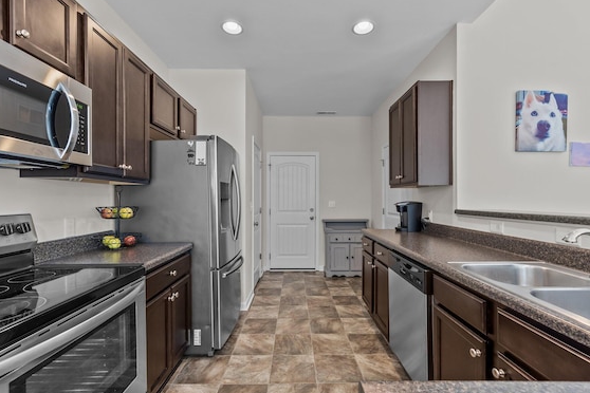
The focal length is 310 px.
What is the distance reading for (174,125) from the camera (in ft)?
9.51

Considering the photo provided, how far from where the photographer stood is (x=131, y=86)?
7.00 feet

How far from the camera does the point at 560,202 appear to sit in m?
2.47

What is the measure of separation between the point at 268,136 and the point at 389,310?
3.83 m

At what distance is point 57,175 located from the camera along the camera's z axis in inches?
62.4

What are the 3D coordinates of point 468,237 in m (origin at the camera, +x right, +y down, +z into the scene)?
(1.36, 0.32, 2.43)

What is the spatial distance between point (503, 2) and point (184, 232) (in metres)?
3.11

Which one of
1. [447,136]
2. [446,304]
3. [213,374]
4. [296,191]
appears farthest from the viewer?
[296,191]

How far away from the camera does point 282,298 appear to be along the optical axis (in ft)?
13.0

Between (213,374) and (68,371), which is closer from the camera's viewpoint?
(68,371)

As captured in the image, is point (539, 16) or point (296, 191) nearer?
point (539, 16)

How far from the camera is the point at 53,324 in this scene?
1006mm

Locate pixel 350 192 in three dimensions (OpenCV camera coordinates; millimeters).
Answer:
(991, -61, 5541)

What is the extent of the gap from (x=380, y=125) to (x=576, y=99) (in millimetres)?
2657

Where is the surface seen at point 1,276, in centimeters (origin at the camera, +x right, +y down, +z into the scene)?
(-132, 36, 139)

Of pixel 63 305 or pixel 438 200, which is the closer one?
pixel 63 305

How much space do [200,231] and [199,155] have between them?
587 millimetres

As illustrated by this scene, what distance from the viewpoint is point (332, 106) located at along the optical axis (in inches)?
194

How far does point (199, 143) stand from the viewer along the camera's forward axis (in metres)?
2.40

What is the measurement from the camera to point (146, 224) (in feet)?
7.86

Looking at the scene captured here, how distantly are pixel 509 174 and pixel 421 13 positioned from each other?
1.48 m

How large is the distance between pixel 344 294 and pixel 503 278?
2.66 meters

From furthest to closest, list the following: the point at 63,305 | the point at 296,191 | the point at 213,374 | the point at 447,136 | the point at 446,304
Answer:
the point at 296,191
the point at 447,136
the point at 213,374
the point at 446,304
the point at 63,305
